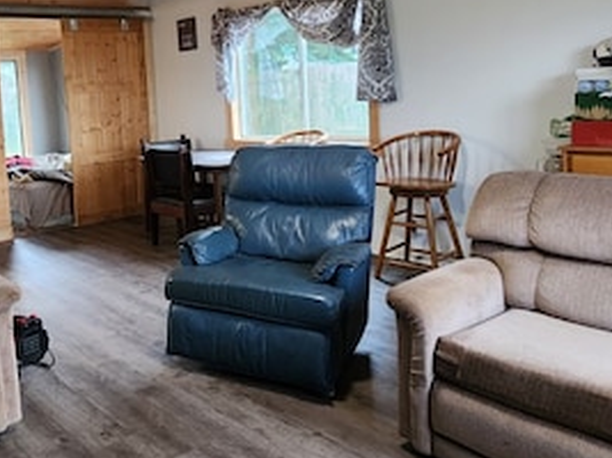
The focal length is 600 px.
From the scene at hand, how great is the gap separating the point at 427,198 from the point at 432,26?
49.3 inches

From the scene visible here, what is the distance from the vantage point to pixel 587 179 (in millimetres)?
2717

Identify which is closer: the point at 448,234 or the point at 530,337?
the point at 530,337

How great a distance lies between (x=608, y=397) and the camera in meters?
2.05

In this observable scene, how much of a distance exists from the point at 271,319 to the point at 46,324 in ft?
5.10

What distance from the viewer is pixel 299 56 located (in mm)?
5385

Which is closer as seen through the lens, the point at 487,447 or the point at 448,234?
the point at 487,447

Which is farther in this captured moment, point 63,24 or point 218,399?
point 63,24

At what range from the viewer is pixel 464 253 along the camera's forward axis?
458cm

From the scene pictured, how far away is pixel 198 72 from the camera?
606 cm

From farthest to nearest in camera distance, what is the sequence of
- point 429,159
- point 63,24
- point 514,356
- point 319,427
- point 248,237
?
point 63,24, point 429,159, point 248,237, point 319,427, point 514,356

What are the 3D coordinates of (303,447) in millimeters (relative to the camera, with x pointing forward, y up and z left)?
(2502, -807, 55)

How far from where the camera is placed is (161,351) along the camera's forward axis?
3.22m

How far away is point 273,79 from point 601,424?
419 centimetres

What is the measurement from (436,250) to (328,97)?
1.63 metres

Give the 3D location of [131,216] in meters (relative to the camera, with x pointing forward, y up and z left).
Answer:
(6.48, 0.14, 1.97)

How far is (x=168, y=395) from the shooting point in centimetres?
280

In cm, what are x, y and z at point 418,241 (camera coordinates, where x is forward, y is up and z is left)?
(486, -5, -74)

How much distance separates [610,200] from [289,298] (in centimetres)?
125

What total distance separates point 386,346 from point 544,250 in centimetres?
106

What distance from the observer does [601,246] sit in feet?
8.49

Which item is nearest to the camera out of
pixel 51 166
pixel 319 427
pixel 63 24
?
pixel 319 427

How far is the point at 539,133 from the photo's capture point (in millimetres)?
4222
